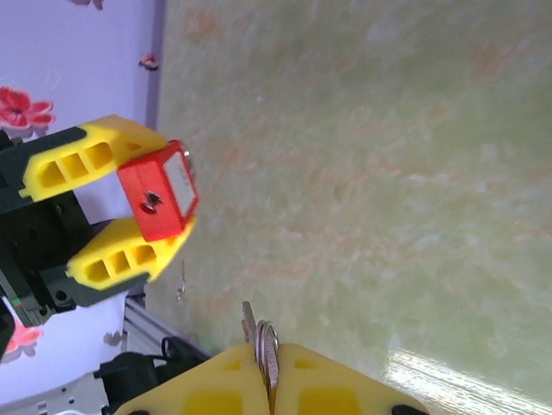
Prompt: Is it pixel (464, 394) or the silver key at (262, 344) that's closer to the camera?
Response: That's the silver key at (262, 344).

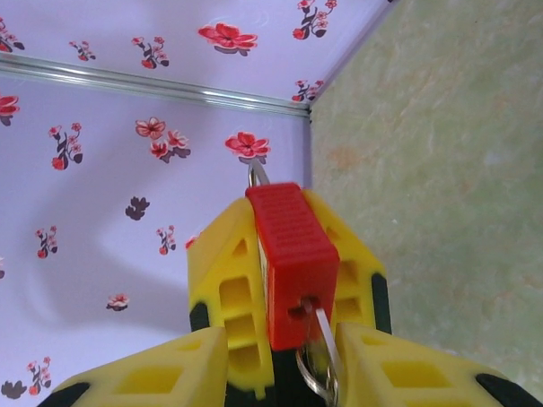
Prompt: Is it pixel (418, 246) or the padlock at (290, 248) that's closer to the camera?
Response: That's the padlock at (290, 248).

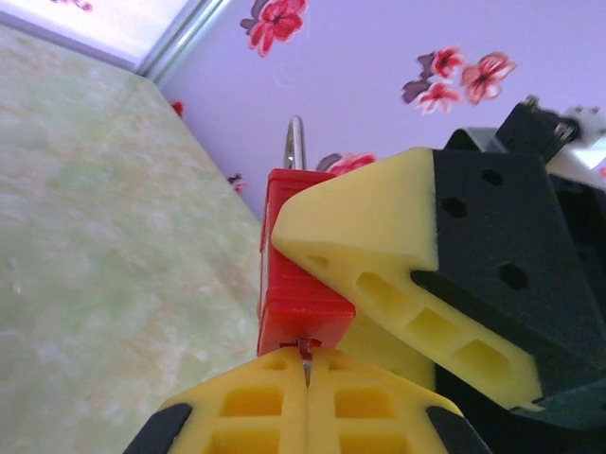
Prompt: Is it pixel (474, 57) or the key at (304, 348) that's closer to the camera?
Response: That's the key at (304, 348).

